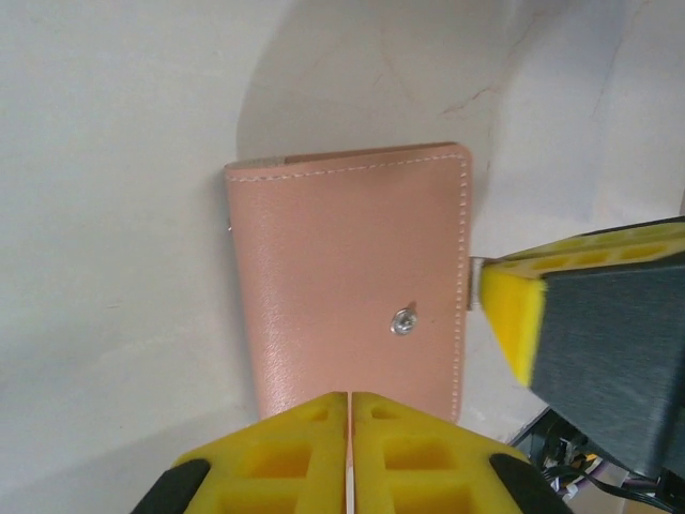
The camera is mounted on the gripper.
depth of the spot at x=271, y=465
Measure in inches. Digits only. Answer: 2.9
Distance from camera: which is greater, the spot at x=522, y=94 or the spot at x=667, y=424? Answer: spot at x=522, y=94
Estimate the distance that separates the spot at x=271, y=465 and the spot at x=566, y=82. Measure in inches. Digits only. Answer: 10.1
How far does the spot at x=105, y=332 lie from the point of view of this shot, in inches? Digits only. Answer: 4.1
